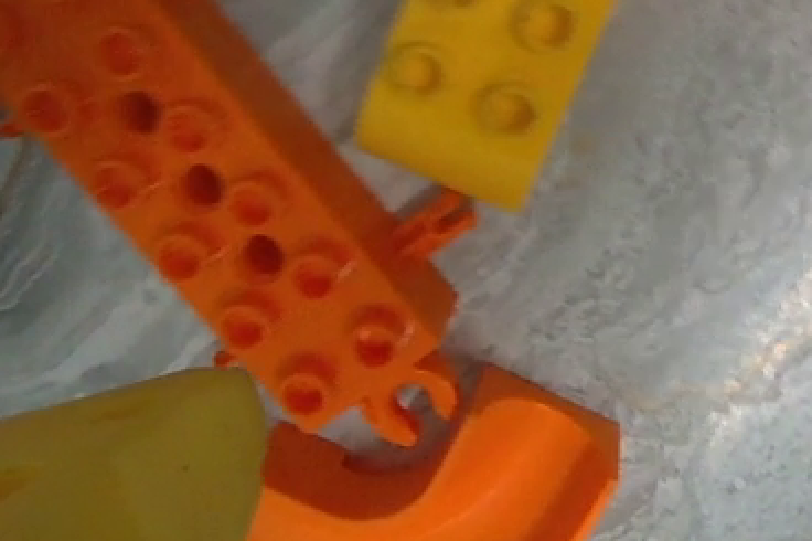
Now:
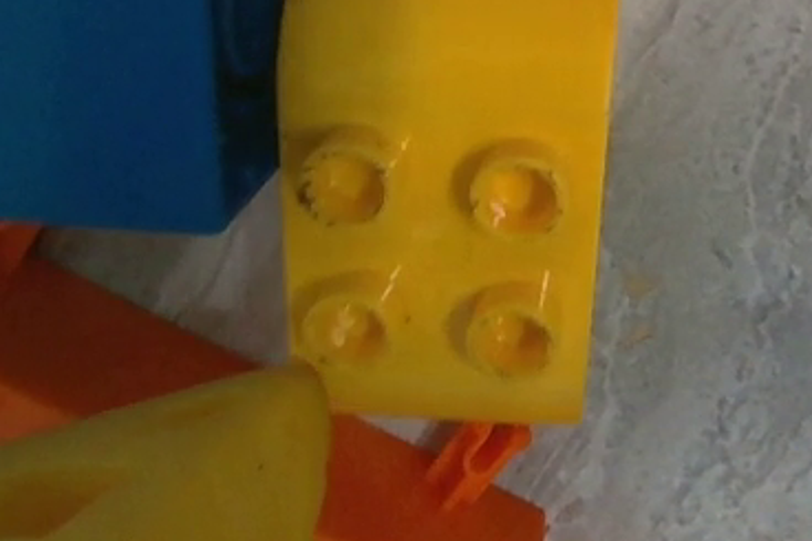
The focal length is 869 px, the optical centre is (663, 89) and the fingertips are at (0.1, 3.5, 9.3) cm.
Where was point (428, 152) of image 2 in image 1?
out of view
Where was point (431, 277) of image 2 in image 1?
[480, 59]
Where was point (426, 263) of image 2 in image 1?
[481, 50]
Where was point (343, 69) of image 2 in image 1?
out of view
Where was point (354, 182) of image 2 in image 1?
out of view
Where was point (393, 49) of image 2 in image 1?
out of view
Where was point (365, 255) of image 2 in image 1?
[447, 32]
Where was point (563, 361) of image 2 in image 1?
[534, 138]
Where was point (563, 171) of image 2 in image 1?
[581, 19]
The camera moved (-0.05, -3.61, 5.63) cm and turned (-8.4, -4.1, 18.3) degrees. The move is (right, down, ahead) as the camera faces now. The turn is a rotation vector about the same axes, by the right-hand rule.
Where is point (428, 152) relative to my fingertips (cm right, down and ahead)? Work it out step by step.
Match in image 1: out of view, so can't triangulate
Estimated depth ≈ 8.3 cm
Right of the camera = (x - centre x) × depth / focal length = (428 - 663) × 8.3 / 869 = -2.2 cm
Down from the camera = (y - centre y) × depth / focal length = (152 - 89) × 8.3 / 869 = 0.6 cm
From the fingertips = (right, down, depth) - fingertips = (-2.2, 0.6, 8.3) - (0.1, 3.5, 9.3) = (-2.3, -2.9, -1.0) cm
Is that point where the fingertips would close? no
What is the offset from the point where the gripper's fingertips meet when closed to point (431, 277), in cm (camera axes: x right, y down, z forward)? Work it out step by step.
Match in image 1: (480, 59)
Lens distortion: small
Without the rotation = (480, 59) rotated by (8.4, 4.1, -18.3) degrees = (521, -17)
Parallax in y = -17 - 277 = -294 px
Pixels from centre = -17 - 89 = -106 px
Depth = (focal length × move down - pixels from centre × move ahead) / parallax = (869 × (-3.61) - (-106) × 5.63) / (-294) = (-3137.09 - (-596.78)) / (-294) = -2540.31 / (-294) = 8.6 cm
Right of the camera = (x - centre x) × depth / focal length = (431 - 663) × 8.6 / 869 = -2.3 cm
Down from the camera = (y - centre y) × depth / focal length = (277 - 89) × 8.6 / 869 = 1.9 cm
From the fingertips = (right, down, depth) - fingertips = (-2.3, 1.9, 8.6) - (0.1, 3.5, 9.3) = (-2.4, -1.6, -0.7) cm
Is that point where the fingertips would close? maybe
